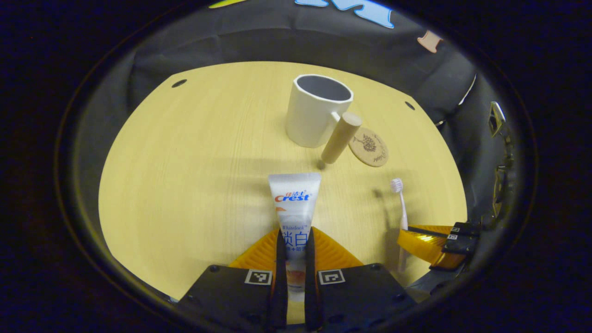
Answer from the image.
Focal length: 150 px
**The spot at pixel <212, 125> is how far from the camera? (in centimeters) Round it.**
22 cm.

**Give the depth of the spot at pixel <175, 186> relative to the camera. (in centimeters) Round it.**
16 cm.

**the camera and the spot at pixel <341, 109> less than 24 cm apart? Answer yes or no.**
Yes.

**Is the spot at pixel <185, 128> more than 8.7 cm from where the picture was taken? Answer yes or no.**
Yes.

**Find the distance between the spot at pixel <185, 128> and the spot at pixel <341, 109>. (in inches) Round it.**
10 in.

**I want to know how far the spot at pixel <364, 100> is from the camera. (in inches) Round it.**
14 in.

